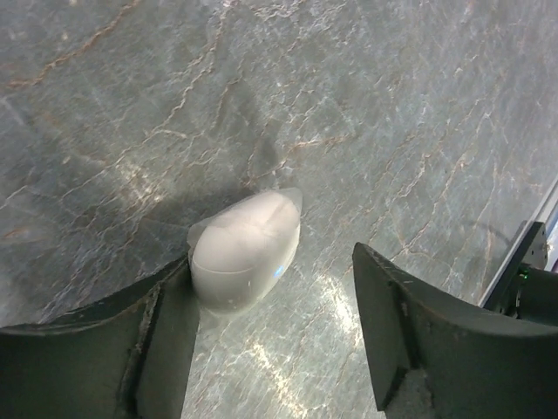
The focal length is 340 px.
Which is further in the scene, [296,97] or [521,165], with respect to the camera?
[521,165]

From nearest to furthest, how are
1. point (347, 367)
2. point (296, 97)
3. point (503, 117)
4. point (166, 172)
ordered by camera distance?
point (166, 172), point (296, 97), point (347, 367), point (503, 117)

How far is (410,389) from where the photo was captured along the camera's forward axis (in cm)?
9.0

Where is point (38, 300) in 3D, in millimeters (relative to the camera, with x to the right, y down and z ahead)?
(-85, 31, 117)

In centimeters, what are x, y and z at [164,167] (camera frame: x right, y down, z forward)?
(-4.9, -1.8, 13.9)

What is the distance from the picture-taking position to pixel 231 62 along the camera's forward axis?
153 mm

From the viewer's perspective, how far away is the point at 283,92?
0.17 m

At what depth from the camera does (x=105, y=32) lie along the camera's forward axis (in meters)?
0.12

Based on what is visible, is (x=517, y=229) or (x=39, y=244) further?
(x=517, y=229)

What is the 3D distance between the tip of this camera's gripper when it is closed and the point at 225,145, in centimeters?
5.5

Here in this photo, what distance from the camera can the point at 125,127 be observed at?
129mm

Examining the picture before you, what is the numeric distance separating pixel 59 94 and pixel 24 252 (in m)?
0.05

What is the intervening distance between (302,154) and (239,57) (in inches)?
2.27

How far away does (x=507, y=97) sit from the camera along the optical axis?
0.34 metres

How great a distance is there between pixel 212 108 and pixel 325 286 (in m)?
0.12

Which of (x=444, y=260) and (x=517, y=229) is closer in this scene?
(x=444, y=260)

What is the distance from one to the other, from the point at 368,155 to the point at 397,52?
0.07 m

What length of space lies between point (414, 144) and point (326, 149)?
0.09 m

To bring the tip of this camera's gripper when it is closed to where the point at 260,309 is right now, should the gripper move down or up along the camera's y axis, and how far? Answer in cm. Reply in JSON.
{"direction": "down", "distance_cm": 3.2}

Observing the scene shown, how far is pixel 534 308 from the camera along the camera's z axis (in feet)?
1.18

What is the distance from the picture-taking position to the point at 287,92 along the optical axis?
174 millimetres

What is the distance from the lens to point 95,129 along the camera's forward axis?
0.402 ft

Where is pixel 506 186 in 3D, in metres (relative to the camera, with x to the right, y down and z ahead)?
(0.241, -0.027, 0.367)

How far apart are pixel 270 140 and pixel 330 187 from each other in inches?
1.93

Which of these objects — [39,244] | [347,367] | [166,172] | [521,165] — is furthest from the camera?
[521,165]

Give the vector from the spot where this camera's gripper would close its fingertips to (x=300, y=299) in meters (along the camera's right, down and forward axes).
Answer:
(0.011, 0.032, 0.045)

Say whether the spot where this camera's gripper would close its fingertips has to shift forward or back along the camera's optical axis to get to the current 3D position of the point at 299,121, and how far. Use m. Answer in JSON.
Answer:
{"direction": "forward", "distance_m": 0.031}
